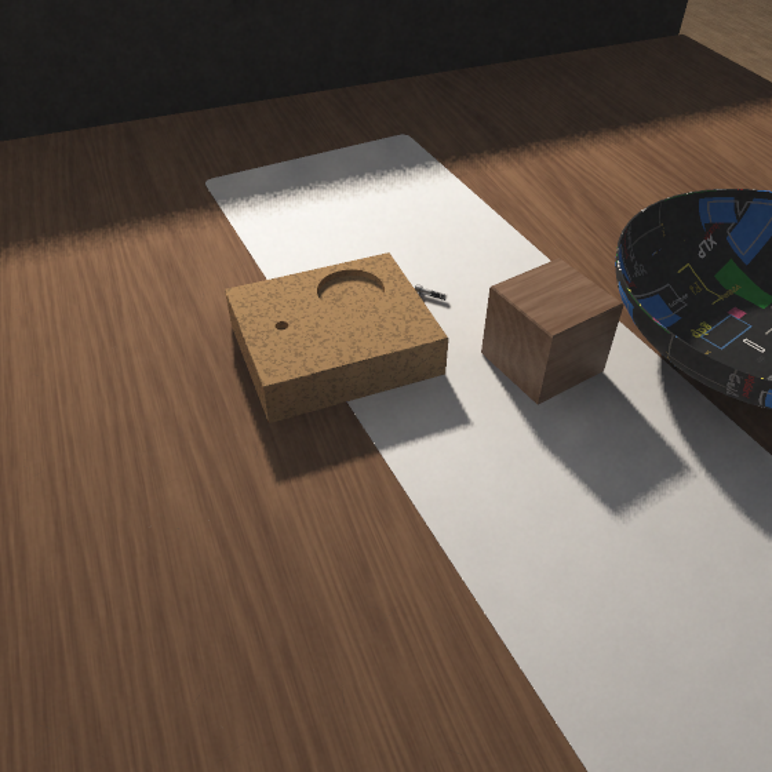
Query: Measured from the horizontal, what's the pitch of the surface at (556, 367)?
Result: 90°
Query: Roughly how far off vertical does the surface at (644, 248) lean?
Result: 38°
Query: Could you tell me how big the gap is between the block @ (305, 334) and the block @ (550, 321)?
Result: 3 centimetres
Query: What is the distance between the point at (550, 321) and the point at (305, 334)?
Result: 16 centimetres
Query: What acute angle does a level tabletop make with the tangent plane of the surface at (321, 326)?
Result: 0°
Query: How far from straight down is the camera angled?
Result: 45°
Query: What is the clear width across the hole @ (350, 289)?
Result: 5 centimetres
